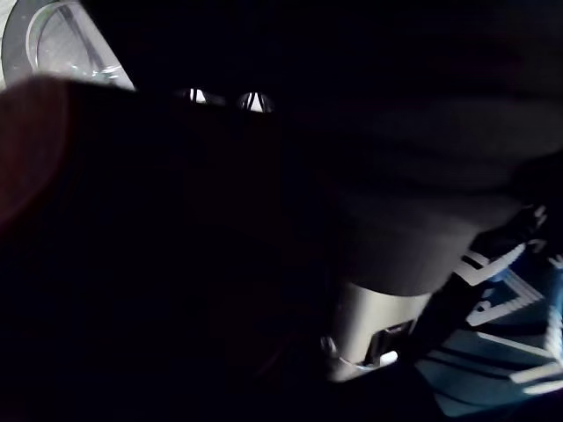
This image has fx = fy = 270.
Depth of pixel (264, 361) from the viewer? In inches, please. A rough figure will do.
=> 4 inches
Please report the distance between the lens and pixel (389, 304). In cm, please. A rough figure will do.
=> 9 centimeters
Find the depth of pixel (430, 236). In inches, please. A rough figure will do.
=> 3 inches
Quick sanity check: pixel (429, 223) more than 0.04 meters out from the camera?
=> yes
